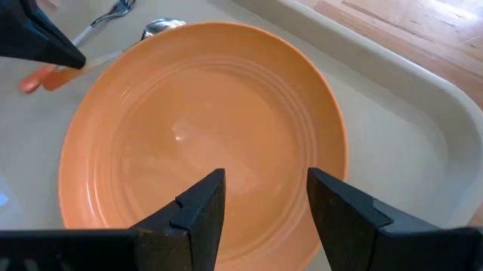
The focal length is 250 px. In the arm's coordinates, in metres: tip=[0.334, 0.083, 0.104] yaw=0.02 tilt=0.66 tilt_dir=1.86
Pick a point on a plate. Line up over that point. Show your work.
Plate: at (204, 129)
Going straight down, the gripper lands at: (284, 191)
Gap right in the picture ≈ -0.076 m
Gap up in the picture ≈ 0.061 m
Picture right, in the arm's axes = (cos(yaw), sin(yaw)) = (cos(0.02), sin(0.02)) = (1.000, 0.020)
Picture up, in the arm's axes = (-sin(yaw), cos(yaw)) = (-0.020, 1.000)
Move = gap right × picture right + gap up × picture up = -0.076 × (1.000, 0.020) + 0.061 × (-0.020, 1.000) = (-0.077, 0.059) m
Goal = tip + move = (0.334, 0.083) + (-0.077, 0.059) = (0.257, 0.142) m
Distance to move = √((-0.077)² + 0.059²) = 0.097 m
Lined up to begin with (within 0.02 m)? 0.097 ≥ 0.02, so no
